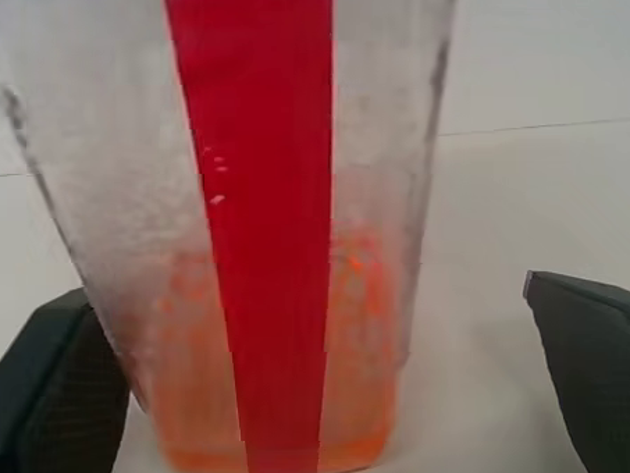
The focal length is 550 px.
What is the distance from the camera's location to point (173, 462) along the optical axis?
9.4 cm

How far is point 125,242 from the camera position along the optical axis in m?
0.064

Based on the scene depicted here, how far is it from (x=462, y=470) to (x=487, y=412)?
0.043 feet

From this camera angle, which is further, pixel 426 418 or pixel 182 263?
pixel 426 418

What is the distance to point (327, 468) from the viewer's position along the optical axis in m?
0.096

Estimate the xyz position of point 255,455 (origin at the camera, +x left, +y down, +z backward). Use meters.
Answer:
(0.010, 0.036, -0.089)

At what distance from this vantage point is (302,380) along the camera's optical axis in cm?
7.7

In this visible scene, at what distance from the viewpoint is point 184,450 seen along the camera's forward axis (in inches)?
3.54

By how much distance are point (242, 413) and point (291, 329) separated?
2.0 cm

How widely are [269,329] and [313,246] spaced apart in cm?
1.2

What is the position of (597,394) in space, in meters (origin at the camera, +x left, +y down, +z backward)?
(-0.040, 0.023, -0.079)

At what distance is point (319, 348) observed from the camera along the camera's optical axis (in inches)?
2.89

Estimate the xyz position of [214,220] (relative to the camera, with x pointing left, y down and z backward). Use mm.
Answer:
(11, -2, -61)

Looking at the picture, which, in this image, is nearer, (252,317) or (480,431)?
(252,317)

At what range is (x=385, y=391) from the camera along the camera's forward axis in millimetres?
97

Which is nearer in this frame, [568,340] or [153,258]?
[153,258]

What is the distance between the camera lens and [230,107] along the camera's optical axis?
0.057 m

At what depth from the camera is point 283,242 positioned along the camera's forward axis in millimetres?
63
